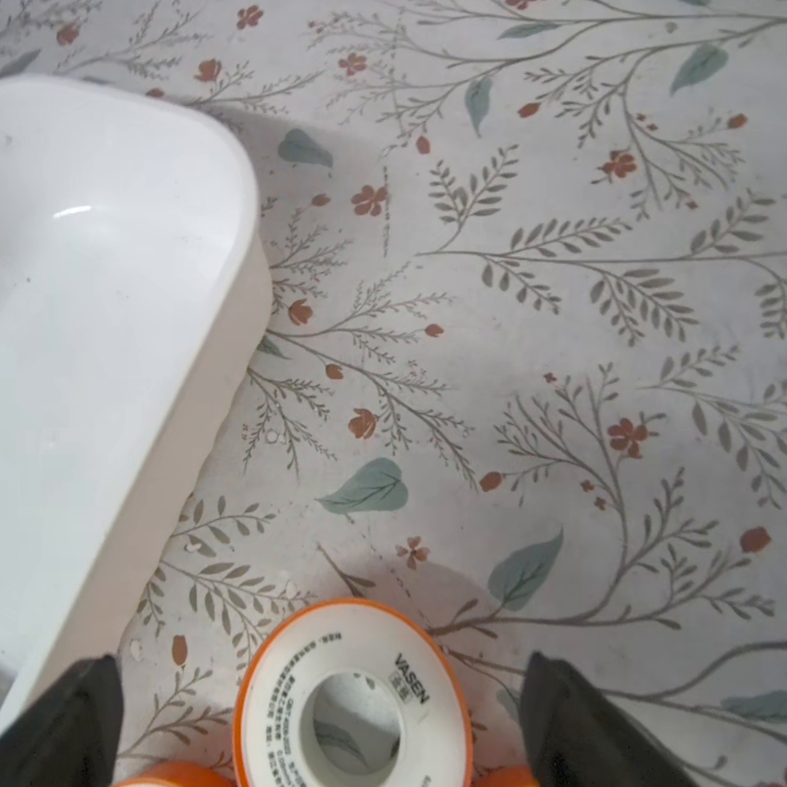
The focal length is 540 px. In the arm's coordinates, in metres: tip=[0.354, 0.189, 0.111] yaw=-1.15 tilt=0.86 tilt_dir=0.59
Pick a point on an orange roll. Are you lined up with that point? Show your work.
Orange roll: pixel (351, 736)
Where the gripper would land if lowered straight down: (371, 660)
Offset right in the picture ~ -0.010 m
Offset up in the picture ~ -0.024 m
Picture right, in the arm's axes = (cos(yaw), sin(yaw)) = (cos(-1.15), sin(-1.15)) = (0.408, -0.913)
Picture up, in the arm's axes = (-sin(yaw), cos(yaw)) = (0.913, 0.408)
Move = offset right * picture right + offset up * picture up = -0.010 * (0.408, -0.913) + (-0.024) * (0.913, 0.408) = (-0.026, -0.001) m
New position = tip + move = (0.354, 0.189) + (-0.026, -0.001) = (0.328, 0.188) m
Distance to move = sqrt((-0.026)**2 + (-0.001)**2) = 0.026 m
Lined up (within 0.02 m)? 0.026 >= 0.02, so no
